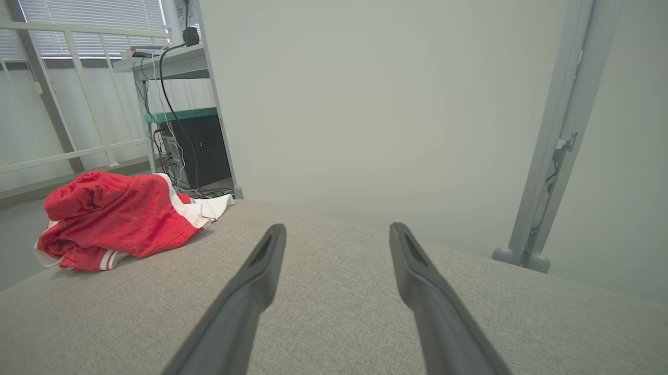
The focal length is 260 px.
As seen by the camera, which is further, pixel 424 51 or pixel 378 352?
pixel 424 51

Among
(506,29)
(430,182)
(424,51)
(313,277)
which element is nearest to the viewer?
(313,277)

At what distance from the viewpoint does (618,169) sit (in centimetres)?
43.0

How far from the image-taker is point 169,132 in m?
1.438

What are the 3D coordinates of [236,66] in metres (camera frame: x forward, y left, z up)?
(0.840, 0.320, 0.464)

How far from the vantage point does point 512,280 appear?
302 mm

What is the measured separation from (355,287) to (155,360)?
200 millimetres

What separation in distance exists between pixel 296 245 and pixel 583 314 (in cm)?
33.9

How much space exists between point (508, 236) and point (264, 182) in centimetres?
78.4

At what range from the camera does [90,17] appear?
1.349 m

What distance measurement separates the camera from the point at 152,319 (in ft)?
0.867

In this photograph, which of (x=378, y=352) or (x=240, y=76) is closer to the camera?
(x=378, y=352)

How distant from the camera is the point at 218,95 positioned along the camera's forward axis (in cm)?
90.0

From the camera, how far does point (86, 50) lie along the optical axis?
1.334 m

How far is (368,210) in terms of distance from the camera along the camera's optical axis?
753 mm

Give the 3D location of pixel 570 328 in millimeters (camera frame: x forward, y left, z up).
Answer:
(231, -223, -115)

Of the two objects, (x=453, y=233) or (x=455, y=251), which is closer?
(x=455, y=251)

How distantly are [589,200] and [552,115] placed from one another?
0.179m

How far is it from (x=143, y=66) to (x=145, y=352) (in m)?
1.379

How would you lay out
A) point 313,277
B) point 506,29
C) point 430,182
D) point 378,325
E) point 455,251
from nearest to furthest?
point 378,325
point 313,277
point 455,251
point 506,29
point 430,182

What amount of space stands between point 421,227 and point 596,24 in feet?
1.619

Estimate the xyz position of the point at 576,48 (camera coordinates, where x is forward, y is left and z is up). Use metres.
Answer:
(0.409, -0.408, 0.266)

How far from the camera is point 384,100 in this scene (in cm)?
61.5
